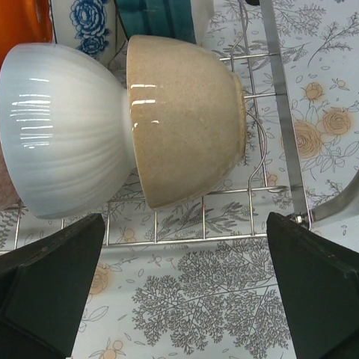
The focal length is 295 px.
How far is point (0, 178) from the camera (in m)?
0.190
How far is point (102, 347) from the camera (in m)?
0.257
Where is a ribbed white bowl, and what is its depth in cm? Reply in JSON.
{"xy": [68, 149], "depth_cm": 15.8}
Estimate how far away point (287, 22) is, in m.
0.321
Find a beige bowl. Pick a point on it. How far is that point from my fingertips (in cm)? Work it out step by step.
Where the fingertips would meet: at (184, 221), depth ≈ 14.9 cm
Beige bowl: at (187, 120), depth ≈ 15.3 cm
Forward = object depth − fingertip depth = 15.3 − 14.9 = 0.4 cm
Right of the fingertips ≈ 0.1 cm
Down from the fingertips ≈ -5.1 cm
Straight-line distance = √(forward² + right² + down²) = √(0.4² + 0.1² + (-5.1)²) = 5.1 cm
